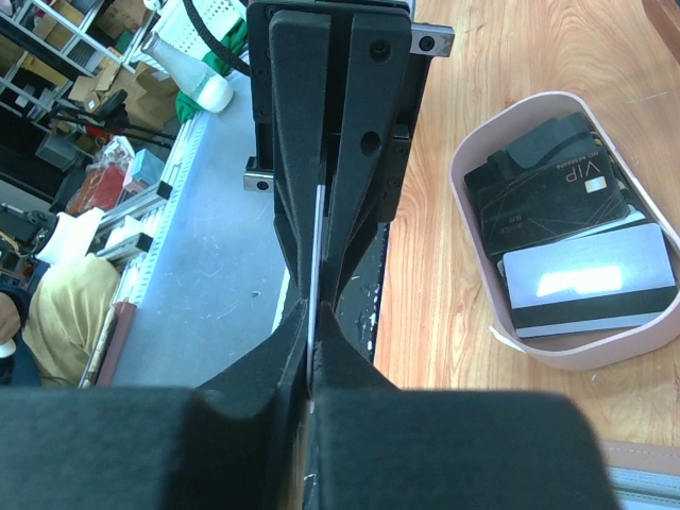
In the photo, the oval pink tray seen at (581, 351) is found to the right of the gripper.
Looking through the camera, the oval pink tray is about 232 mm away.
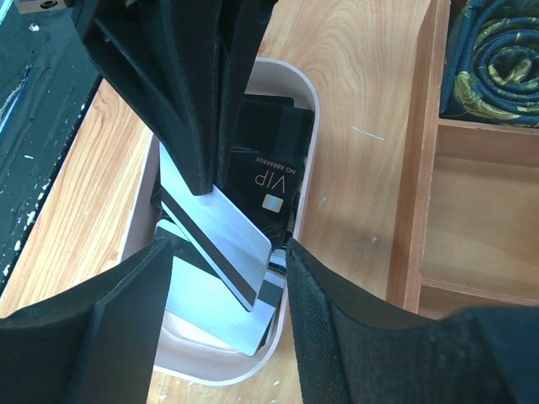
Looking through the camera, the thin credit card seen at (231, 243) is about 166 mm away.
